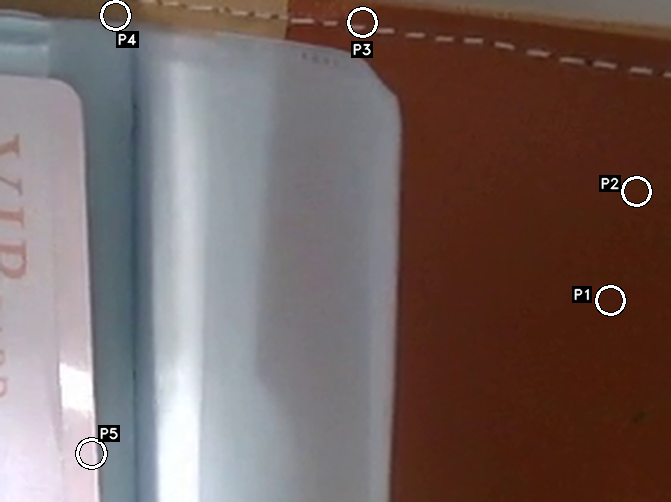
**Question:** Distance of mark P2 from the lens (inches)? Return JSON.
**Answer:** {"estimate_in": 4.0}

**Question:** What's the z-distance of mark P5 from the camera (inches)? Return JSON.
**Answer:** {"estimate_in": 4.3}

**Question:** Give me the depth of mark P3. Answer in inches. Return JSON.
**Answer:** {"estimate_in": 4.0}

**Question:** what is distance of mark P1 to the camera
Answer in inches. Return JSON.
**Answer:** {"estimate_in": 4.1}

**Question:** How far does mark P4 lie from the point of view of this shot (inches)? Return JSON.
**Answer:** {"estimate_in": 4.2}

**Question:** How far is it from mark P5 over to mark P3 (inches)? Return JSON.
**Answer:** {"estimate_in": 2.3}

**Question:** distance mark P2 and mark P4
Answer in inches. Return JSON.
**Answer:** {"estimate_in": 2.4}

